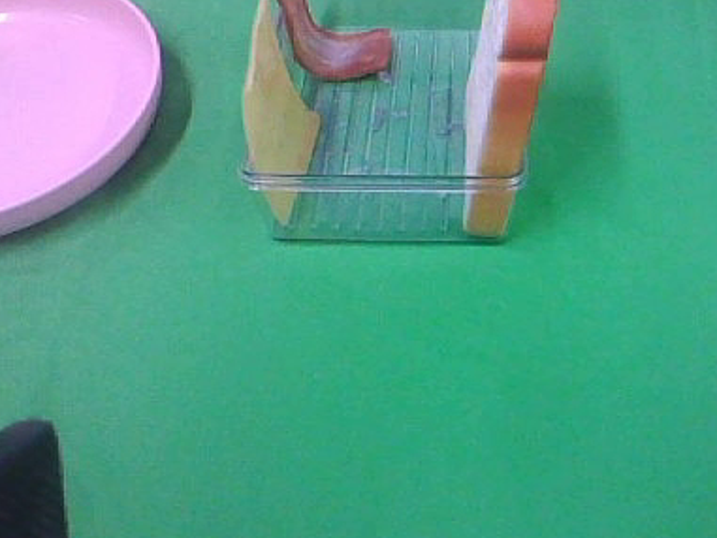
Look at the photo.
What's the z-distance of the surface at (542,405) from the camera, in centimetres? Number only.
39.5
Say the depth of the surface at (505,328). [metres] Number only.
0.423
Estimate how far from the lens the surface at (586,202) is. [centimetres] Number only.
46.5
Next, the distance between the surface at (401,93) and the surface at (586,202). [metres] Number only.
0.129
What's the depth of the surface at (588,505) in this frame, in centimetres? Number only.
36.6
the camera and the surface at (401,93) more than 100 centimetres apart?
no
